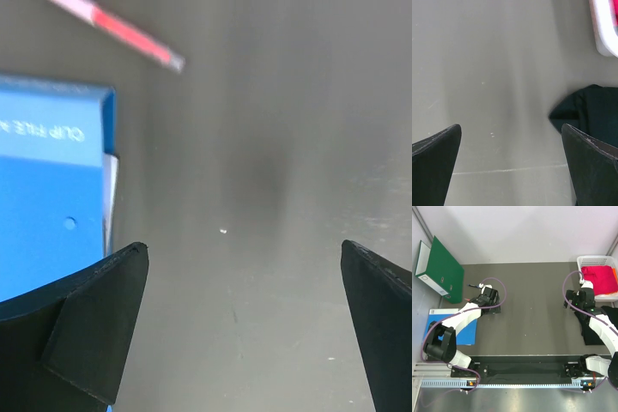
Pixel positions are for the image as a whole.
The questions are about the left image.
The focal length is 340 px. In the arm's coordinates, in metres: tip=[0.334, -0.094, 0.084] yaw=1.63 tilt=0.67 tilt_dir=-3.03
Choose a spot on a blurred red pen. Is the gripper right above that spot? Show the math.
Blurred red pen: pixel (129, 34)
Going straight down, the gripper lands at: (247, 217)
Gap right in the image ≈ -0.064 m
Gap up in the image ≈ 0.105 m
Image right, in the arm's axes = (cos(yaw), sin(yaw)) = (cos(1.63), sin(1.63)) = (-0.059, 0.998)
Image up, in the arm's axes = (-sin(yaw), cos(yaw)) = (-0.998, -0.059)
Move = gap right · image right + gap up · image up = -0.064 · (-0.059, 0.998) + 0.105 · (-0.998, -0.059) = (-0.101, -0.070) m
Target = tip + move = (0.334, -0.094) + (-0.101, -0.070) = (0.233, -0.164) m
Distance to move = √((-0.101)² + (-0.070)²) = 0.123 m
Lined up (within 0.02 m)? 0.123 ≥ 0.02, so no
